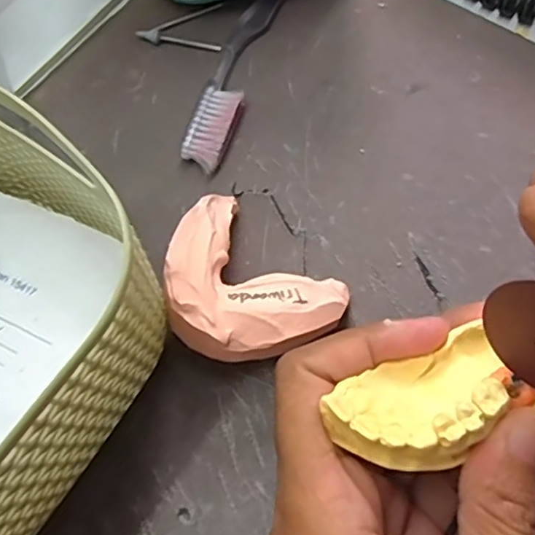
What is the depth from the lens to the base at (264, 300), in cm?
20.8
